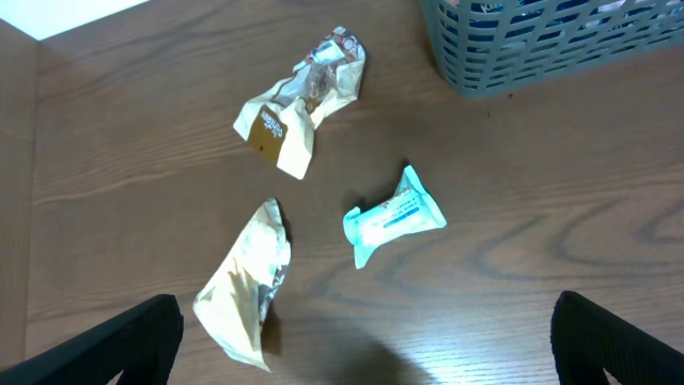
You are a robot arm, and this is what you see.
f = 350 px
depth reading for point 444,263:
43.4 centimeters
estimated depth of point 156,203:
54.5 centimeters
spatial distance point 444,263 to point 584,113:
25.8 centimeters
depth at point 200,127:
55.5 centimeters
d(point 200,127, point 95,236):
24.7 centimeters
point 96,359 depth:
6.3 centimeters
